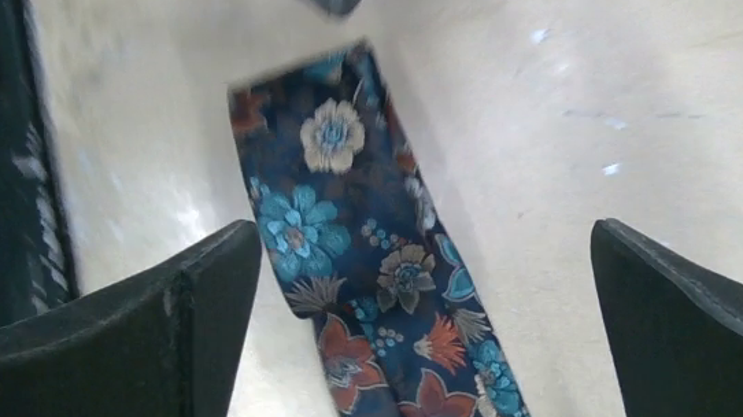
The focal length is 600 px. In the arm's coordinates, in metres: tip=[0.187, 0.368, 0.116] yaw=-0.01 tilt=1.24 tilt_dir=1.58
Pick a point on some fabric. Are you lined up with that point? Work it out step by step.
Fabric: at (365, 257)
Going straight down, the gripper lands at: (432, 276)
Gap right in the picture ≈ -0.021 m
Gap up in the picture ≈ 0.003 m
Picture right, in the arm's axes = (cos(yaw), sin(yaw)) = (cos(-0.01), sin(-0.01)) = (1.000, -0.010)
Picture up, in the arm's axes = (-sin(yaw), cos(yaw)) = (0.010, 1.000)
Move = gap right × picture right + gap up × picture up = -0.021 × (1.000, -0.010) + 0.003 × (0.010, 1.000) = (-0.021, 0.003) m
New position = tip + move = (0.187, 0.368) + (-0.021, 0.003) = (0.166, 0.371) m
Distance to move = √((-0.021)² + 0.003²) = 0.021 m
Lined up (within 0.02 m)? 0.021 ≥ 0.02, so no
